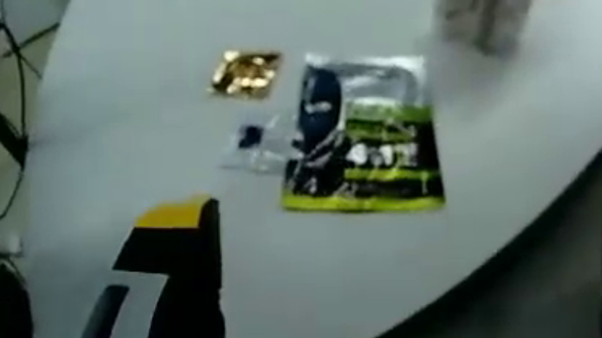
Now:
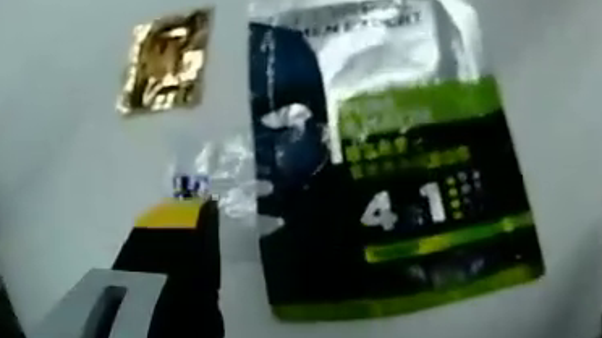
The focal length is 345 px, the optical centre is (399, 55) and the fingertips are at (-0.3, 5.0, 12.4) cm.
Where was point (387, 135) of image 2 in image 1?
[370, 121]
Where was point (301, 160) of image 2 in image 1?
[321, 126]
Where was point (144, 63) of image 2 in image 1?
[232, 70]
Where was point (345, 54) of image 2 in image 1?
[356, 85]
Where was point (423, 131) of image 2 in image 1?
[389, 123]
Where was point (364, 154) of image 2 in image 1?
[355, 127]
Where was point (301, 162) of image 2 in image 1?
[321, 127]
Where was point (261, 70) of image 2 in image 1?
[308, 86]
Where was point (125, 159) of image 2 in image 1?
[205, 116]
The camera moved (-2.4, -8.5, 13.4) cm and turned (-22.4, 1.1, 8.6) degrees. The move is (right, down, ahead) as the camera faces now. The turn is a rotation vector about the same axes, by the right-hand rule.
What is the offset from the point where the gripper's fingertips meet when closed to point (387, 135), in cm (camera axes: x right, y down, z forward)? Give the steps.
Match in image 1: (370, 121)
Lens distortion: small
Without the rotation = (370, 121) rotated by (22.4, -1.1, -8.6) degrees = (363, -11)
Shift in y = -11 - 135 = -146 px
Pixels from centre = -11 - 55 = -66 px
Depth = (focal length · move down - pixels from centre · move ahead) / shift = (345 · (-8.5) - (-66) · 13.4) / (-146) = (-2932.5 - (-884.4)) / (-146) = -2048.1 / (-146) = 14.0 cm
Right of the camera = (x - centre x) · depth / focal length = (387 - 399) · 14.0 / 345 = -0.5 cm
Down from the camera = (y - centre y) · depth / focal length = (135 - 55) · 14.0 / 345 = 3.2 cm
Offset = (right, down, depth) - fingertips = (-0.5, 3.2, 14.0) - (-0.3, 5.0, 12.4) = (-0.2, -1.8, 1.6) cm
Between the fingers? no
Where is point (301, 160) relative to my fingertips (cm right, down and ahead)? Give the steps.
Match in image 1: (321, 126)
Lens distortion: small
Without the rotation = (321, 126) rotated by (22.4, -1.1, -8.6) degrees = (316, 1)
Shift in y = 1 - 160 = -159 px
Pixels from centre = 1 - 55 = -54 px
Depth = (focal length · move down - pixels from centre · move ahead) / shift = (345 · (-8.5) - (-54) · 13.4) / (-159) = (-2932.5 - (-723.6)) / (-159) = -2208.9 / (-159) = 13.9 cm
Right of the camera ≈ -4.2 cm
Down from the camera ≈ 4.6 cm
Offset = (right, down, depth) - fingertips = (-4.2, 4.6, 13.9) - (-0.3, 5.0, 12.4) = (-3.9, -0.4, 1.5) cm
Between the fingers? maybe
